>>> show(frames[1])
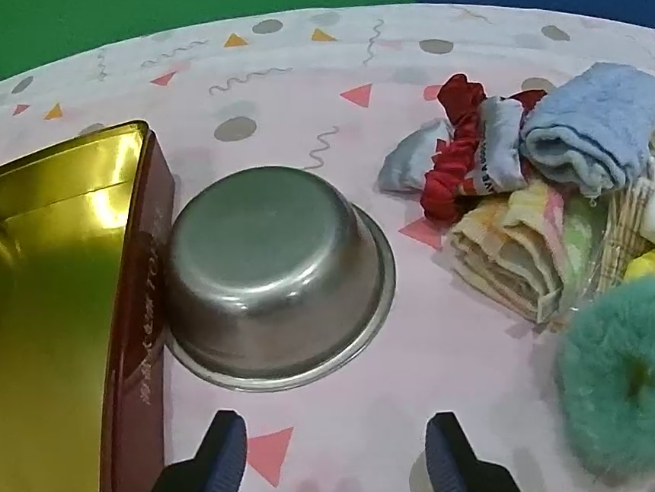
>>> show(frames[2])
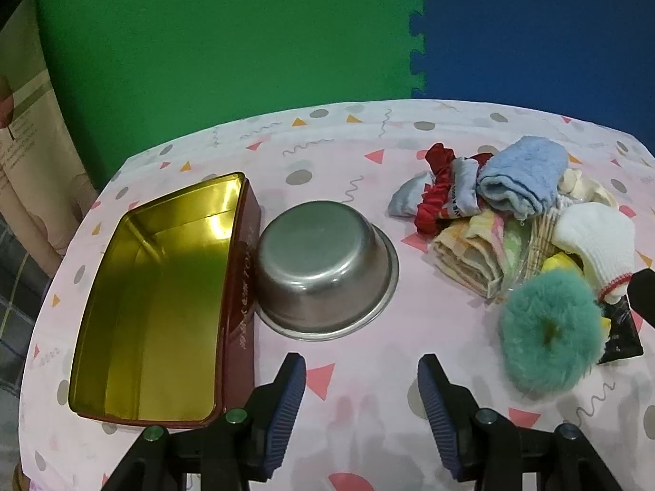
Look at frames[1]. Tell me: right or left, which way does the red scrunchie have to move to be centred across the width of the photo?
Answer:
left
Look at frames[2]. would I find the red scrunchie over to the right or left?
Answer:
right
